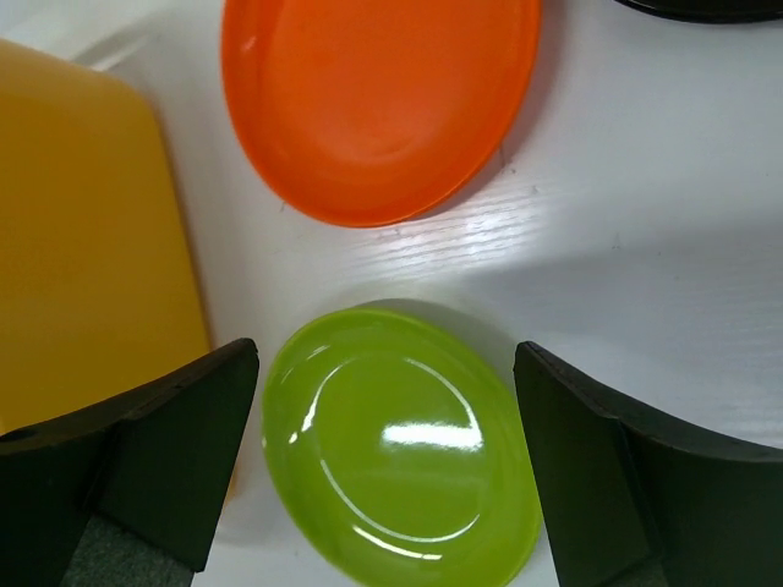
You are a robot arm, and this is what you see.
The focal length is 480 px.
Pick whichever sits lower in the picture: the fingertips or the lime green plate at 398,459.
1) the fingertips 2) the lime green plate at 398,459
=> 2
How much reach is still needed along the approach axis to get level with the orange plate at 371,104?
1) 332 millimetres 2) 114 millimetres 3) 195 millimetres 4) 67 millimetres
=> 2
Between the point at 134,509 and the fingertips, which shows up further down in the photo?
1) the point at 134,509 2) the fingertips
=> 1
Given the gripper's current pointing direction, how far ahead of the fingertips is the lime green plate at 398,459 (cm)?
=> 0.6 centimetres
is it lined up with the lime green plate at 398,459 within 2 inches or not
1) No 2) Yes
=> 1
